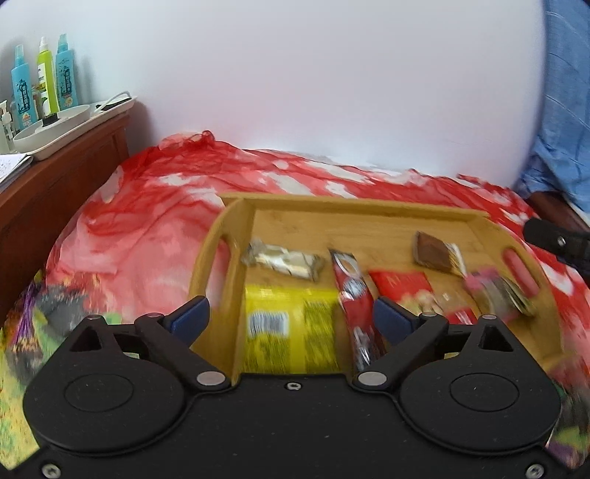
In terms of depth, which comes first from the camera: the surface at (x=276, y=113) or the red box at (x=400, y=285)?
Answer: red box at (x=400, y=285)
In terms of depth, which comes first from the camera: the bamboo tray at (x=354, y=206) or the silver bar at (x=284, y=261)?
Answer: silver bar
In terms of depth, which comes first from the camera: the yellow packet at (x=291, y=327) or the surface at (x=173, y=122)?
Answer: yellow packet at (x=291, y=327)
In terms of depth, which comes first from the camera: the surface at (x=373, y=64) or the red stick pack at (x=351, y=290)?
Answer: red stick pack at (x=351, y=290)
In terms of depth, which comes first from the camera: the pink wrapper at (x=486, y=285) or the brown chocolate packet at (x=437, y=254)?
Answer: pink wrapper
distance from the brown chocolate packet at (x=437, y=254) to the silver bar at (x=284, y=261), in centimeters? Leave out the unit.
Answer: 16.3
